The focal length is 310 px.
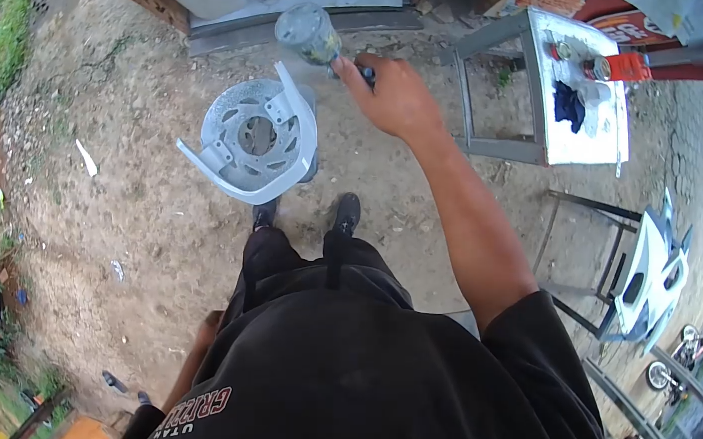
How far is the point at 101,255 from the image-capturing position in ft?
4.735

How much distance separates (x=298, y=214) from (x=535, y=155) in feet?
3.528

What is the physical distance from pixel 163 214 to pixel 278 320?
138.6 cm

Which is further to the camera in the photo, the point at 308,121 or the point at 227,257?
the point at 227,257

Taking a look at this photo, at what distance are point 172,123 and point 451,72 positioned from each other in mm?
1406

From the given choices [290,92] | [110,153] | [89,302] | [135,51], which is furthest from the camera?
[89,302]

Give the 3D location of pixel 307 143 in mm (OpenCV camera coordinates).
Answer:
(-81, -145, 571)

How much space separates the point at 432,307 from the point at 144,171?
1741 millimetres

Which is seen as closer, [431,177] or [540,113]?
[431,177]

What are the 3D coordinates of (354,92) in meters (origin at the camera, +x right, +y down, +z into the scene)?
(0.008, -0.157, 0.357)

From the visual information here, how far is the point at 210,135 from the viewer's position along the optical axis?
22.57 inches

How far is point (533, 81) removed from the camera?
0.729 meters

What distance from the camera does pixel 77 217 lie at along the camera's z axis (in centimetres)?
135.0

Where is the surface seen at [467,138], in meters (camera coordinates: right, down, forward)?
(0.521, -0.347, 1.253)

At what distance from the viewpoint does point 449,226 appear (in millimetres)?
393

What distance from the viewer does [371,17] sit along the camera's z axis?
3.625 feet

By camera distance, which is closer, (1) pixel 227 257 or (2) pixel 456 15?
(2) pixel 456 15

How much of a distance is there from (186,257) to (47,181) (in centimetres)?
116.3

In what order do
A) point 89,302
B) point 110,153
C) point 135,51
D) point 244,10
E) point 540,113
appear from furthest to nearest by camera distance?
1. point 89,302
2. point 110,153
3. point 135,51
4. point 244,10
5. point 540,113

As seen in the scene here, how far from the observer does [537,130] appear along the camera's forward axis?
30.56 inches

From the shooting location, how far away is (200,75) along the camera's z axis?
4.023ft

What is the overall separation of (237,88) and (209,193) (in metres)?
0.953

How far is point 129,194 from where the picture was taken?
134.8 centimetres
